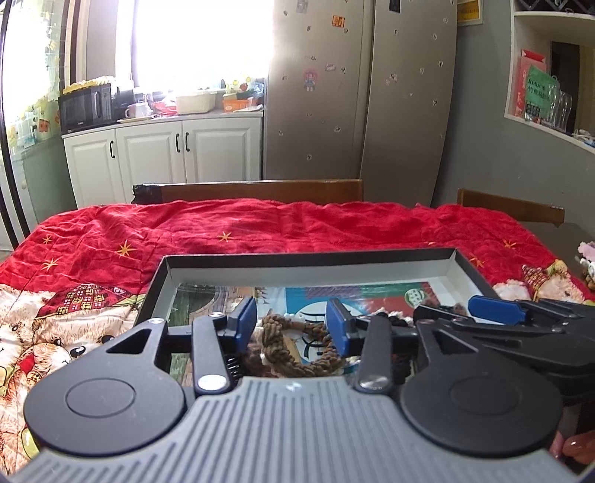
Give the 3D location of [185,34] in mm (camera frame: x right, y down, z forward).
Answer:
(-776, -1437, 1468)

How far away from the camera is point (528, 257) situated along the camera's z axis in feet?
1.110

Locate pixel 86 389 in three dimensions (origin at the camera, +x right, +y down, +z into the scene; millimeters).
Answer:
(-51, 38, 45)

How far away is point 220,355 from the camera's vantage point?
0.239 ft

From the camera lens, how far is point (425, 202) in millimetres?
1404

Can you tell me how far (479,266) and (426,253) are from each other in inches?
4.44

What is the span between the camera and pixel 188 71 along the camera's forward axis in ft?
5.284

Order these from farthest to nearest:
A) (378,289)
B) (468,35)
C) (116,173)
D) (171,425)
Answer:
(116,173) → (468,35) → (378,289) → (171,425)

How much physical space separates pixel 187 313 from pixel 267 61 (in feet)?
3.578

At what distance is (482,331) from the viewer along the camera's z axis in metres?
0.111

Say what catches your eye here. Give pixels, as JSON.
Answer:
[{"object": "braided band", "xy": [298, 357]}]

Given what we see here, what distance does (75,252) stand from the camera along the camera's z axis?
0.289m

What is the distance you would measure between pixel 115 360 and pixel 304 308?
0.644 feet

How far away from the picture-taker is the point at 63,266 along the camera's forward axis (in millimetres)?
263

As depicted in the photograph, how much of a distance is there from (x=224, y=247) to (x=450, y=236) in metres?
0.332

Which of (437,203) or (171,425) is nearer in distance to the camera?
(171,425)

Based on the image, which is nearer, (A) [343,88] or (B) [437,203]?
(A) [343,88]

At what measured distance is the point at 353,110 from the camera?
112.7 cm
